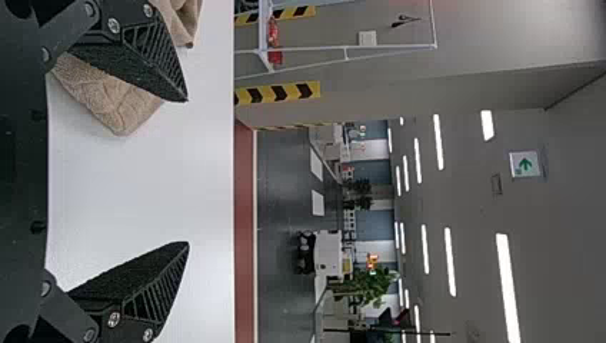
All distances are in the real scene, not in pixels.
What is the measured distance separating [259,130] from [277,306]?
2.153 m

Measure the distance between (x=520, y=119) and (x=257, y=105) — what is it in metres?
2.618

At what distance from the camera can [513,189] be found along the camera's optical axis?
332.9 centimetres

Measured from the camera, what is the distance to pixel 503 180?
354.6 cm

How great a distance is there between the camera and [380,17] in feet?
7.341

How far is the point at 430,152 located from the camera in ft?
23.715

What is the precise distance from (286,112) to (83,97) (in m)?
2.398

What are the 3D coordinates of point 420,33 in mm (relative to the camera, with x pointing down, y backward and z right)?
(-956, -2157, 792)

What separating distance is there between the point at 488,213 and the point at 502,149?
3.154 ft

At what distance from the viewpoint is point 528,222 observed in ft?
10.106

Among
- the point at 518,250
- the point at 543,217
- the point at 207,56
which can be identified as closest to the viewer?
the point at 207,56

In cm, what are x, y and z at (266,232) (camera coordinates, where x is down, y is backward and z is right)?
(69.5, -348.1, -46.0)

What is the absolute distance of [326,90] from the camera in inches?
88.76

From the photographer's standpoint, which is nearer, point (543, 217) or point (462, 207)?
point (543, 217)

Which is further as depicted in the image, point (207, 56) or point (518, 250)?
point (518, 250)

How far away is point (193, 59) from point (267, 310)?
3334 mm

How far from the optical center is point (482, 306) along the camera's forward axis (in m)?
4.415

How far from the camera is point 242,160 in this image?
112.71 inches

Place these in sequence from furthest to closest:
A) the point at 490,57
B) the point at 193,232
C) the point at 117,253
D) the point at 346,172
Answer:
the point at 346,172 → the point at 490,57 → the point at 193,232 → the point at 117,253

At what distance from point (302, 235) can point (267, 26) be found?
3.881 meters

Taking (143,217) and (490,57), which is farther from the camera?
(490,57)

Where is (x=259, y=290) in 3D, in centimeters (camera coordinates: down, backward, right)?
(122.9, -315.4, -49.1)

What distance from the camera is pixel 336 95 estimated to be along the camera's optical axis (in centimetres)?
230.8
